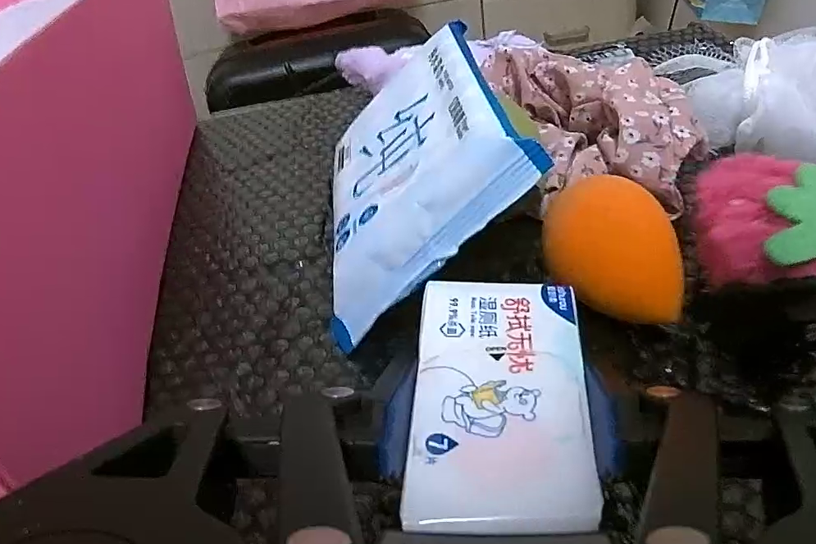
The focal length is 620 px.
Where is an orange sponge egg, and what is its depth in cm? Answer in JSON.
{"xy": [607, 236], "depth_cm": 17.5}
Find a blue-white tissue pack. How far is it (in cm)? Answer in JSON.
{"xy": [434, 158], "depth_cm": 18.1}
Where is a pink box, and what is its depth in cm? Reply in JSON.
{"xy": [10, 147], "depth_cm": 10.6}
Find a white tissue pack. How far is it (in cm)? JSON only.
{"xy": [502, 459], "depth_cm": 11.9}
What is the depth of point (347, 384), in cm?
17.3
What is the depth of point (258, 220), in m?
0.247
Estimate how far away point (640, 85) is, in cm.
23.3
